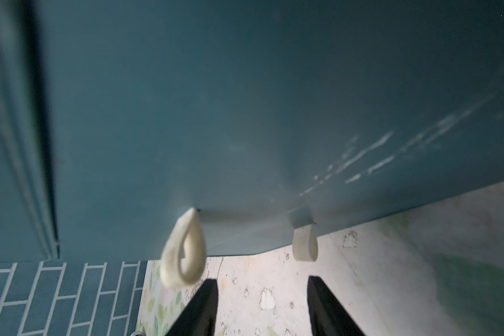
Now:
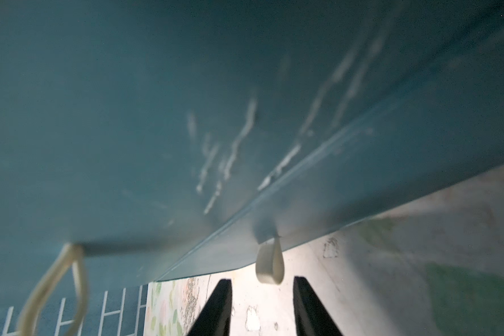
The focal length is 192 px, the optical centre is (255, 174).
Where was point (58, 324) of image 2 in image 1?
[55, 298]
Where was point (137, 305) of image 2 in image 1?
[133, 287]
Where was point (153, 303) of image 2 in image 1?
[151, 285]
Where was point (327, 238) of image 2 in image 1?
[348, 230]
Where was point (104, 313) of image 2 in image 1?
[100, 292]
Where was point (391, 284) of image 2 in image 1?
[404, 270]
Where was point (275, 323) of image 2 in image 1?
[290, 302]
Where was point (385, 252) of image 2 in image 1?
[400, 244]
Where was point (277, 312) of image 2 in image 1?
[293, 293]
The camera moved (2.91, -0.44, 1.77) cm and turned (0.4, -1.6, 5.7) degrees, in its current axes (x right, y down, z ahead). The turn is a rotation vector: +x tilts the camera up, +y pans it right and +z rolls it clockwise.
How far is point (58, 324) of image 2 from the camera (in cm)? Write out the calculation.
Match in image 1: (55, 298)
Lens distortion: small, but non-square pixels can throw off triangulation
Estimated depth ≈ 46.2 cm
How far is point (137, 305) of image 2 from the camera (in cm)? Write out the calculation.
Match in image 1: (133, 287)
Lens distortion: small, but non-square pixels can throw off triangulation
Estimated depth ≈ 56.2 cm
